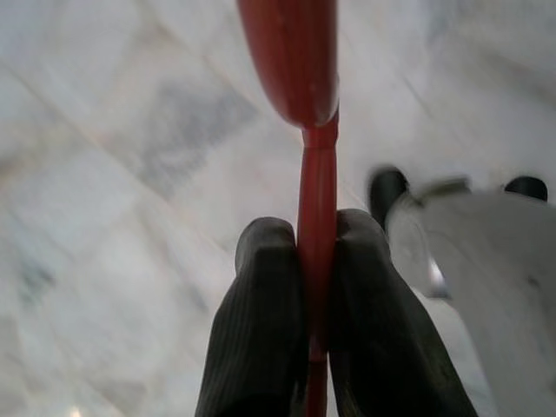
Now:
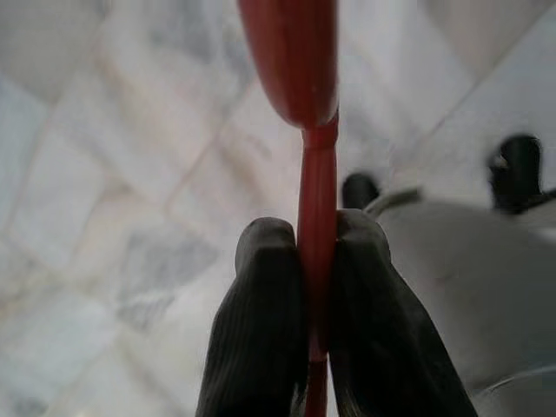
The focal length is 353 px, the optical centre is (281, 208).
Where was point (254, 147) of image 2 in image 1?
hidden
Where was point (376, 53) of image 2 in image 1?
out of view
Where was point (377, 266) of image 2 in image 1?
on the gripper
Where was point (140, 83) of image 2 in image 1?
out of view
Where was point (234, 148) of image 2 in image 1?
hidden
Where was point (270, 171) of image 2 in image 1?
hidden
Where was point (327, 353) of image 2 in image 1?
on the gripper
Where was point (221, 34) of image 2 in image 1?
out of view
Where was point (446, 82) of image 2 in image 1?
out of view
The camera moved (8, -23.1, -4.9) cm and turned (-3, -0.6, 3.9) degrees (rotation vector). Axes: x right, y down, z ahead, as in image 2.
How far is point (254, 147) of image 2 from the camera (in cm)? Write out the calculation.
In image 1: hidden, so can't triangulate
Depth ≈ 61.6 cm
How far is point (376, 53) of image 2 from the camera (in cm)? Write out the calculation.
In image 1: out of view, so can't triangulate
Depth ≈ 56.0 cm
